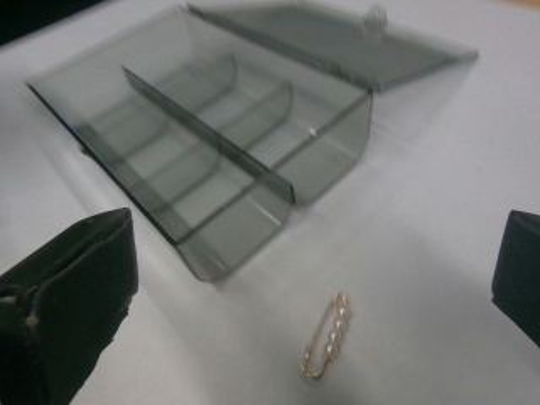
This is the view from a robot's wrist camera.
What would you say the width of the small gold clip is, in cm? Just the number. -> 1.1
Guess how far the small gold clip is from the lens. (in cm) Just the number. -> 16.5
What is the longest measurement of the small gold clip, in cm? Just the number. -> 3.6
